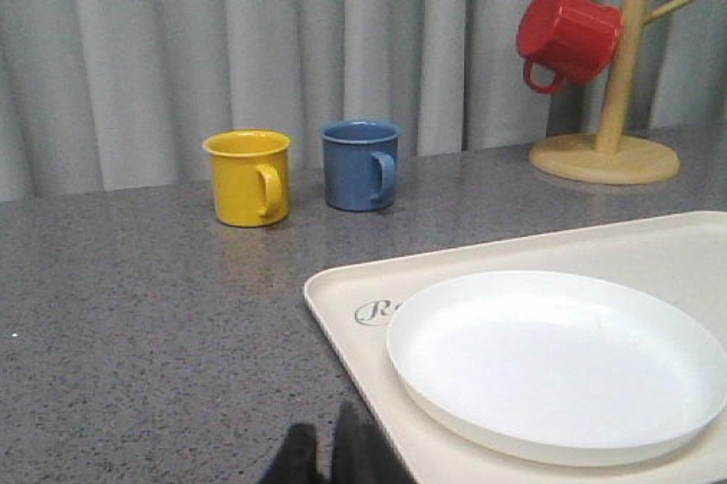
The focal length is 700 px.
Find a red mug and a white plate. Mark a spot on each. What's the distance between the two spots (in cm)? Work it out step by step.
Red mug: pixel (571, 36), depth ~ 65.0 cm
White plate: pixel (545, 366), depth ~ 40.9 cm
Gap in the image plane ~ 29.9 cm
Depth gap = 65.0 - 40.9 = 24.1 cm
Straight-line distance = sqrt(gap in the image plane**2 + depth gap**2) = sqrt(29.9**2 + 24.1**2) = 38.4 cm
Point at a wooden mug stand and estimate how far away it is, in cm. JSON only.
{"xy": [605, 157], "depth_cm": 74.2}
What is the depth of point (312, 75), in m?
0.747
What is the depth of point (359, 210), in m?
0.656
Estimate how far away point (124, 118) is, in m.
0.695
